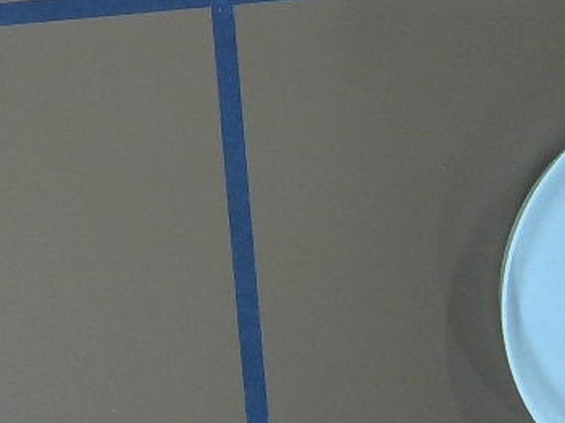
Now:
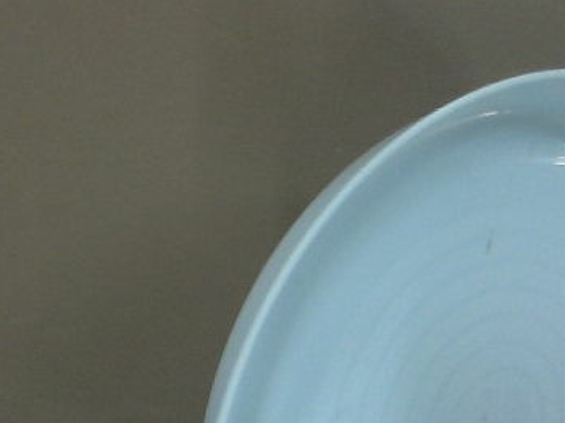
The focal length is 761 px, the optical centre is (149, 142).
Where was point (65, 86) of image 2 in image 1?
[473, 86]
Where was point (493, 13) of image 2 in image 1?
out of view
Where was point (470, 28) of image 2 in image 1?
out of view
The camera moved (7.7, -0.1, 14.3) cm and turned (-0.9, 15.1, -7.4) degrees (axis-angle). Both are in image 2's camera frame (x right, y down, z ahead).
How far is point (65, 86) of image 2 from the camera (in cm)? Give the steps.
Match in image 1: (473, 86)
Lens distortion: small
Without the rotation = (473, 86) rotated by (0.9, -15.1, 7.4) degrees = (261, 105)
Disparity in x = 261 - 65 = 196 px
Pixels from centre = 261 - 149 = 112 px
Depth = (focal length * move right - pixels from centre * move ahead) / disparity = (761 * 7.7 - 112 * 14.3) / 196 = (5859.7 - 1601.6) / 196 = 4258.1 / 196 = 21.7 cm
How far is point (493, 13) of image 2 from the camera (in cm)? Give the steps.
Match in image 1: out of view, so can't triangulate
Depth ~ 24.8 cm
